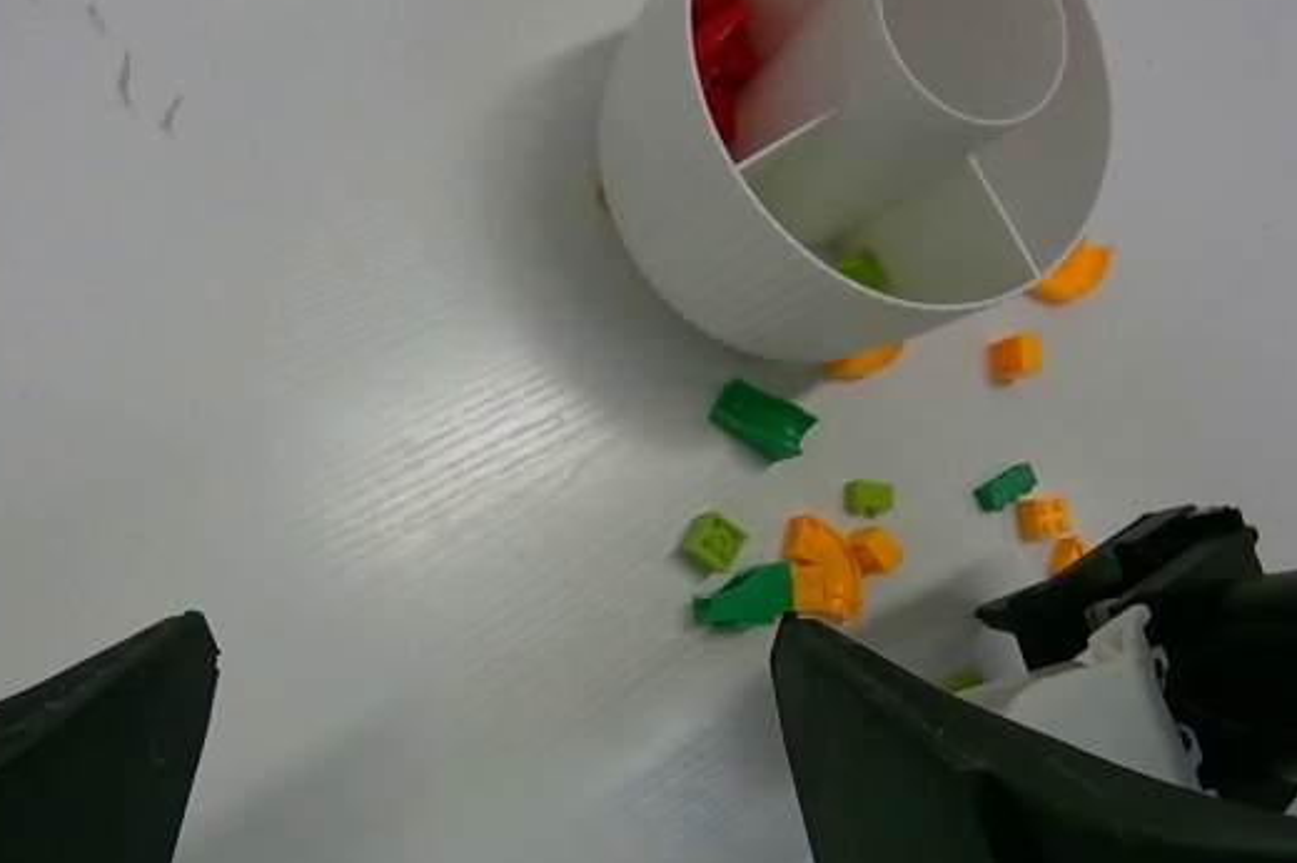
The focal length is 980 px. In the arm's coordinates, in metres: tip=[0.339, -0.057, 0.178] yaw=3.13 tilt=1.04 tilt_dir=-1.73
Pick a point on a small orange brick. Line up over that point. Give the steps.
Small orange brick: at (1018, 355)
Going straight down, the gripper lands at: (375, 654)
Error right in the picture ~ 0.252 m
Error up in the picture ~ 0.117 m
Picture right, in the arm's axes = (cos(yaw), sin(yaw)) = (cos(3.13), sin(3.13)) = (-1.000, 0.012)
Picture up, in the arm's axes = (-sin(yaw), cos(yaw)) = (-0.012, -1.000)
Move = error right * picture right + error up * picture up = 0.252 * (-1.000, 0.012) + 0.117 * (-0.012, -1.000) = (-0.253, -0.114) m
Target = tip + move = (0.339, -0.057) + (-0.253, -0.114) = (0.086, -0.171) m
Length of the move = sqrt((-0.253)**2 + (-0.114)**2) = 0.277 m
Already lined up (within 0.02 m)? 0.277 >= 0.02, so no
